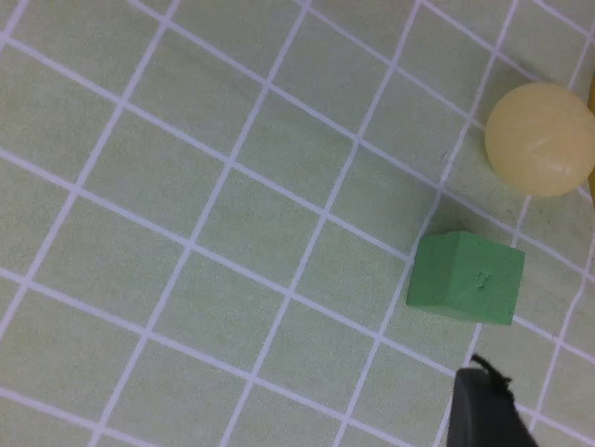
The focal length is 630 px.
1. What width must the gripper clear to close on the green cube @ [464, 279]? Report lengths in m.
Roughly 0.048 metres
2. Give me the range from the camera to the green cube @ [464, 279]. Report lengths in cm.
Roughly 26.7 centimetres
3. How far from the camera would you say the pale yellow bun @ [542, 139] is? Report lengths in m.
Roughly 0.289 metres
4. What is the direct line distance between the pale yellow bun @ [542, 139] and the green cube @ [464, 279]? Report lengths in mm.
Roughly 79 millimetres
